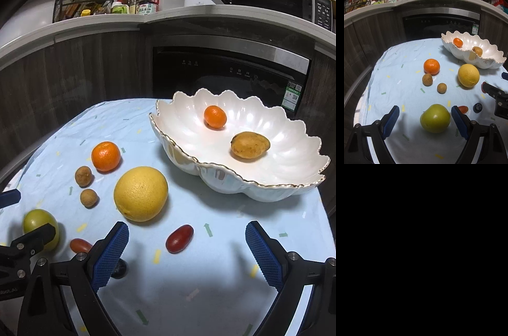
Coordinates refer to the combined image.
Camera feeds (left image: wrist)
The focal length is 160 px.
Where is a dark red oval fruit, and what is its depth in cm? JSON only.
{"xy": [179, 241], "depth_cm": 13.9}
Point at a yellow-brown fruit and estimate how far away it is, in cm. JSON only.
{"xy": [249, 148], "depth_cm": 21.3}
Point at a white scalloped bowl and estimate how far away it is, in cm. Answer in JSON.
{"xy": [236, 178], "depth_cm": 12.6}
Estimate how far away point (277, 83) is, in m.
0.34
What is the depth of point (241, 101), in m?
0.31
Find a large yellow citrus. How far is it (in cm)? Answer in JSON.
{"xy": [141, 194], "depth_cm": 13.6}
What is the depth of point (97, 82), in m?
0.45
